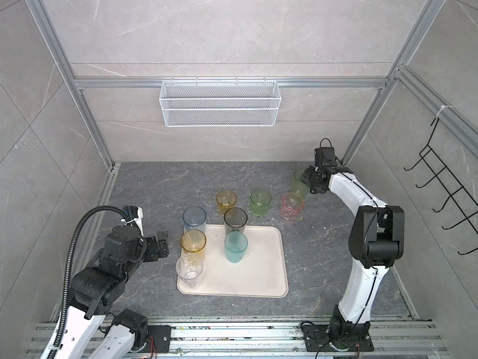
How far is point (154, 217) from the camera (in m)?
1.037
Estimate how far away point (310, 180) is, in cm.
89.7
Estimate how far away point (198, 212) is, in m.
0.889
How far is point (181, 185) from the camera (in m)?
1.150
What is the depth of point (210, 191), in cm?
112.6
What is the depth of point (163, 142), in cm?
116.8
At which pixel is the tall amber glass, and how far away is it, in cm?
(195, 239), 86.4 cm
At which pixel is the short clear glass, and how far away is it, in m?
(188, 272), 0.879 m
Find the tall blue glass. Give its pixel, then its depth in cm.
(195, 214), 87.4 cm
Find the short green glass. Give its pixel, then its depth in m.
(259, 201), 1.046 m
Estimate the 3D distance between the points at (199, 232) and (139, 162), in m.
0.589
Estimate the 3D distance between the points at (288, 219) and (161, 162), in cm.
66.7
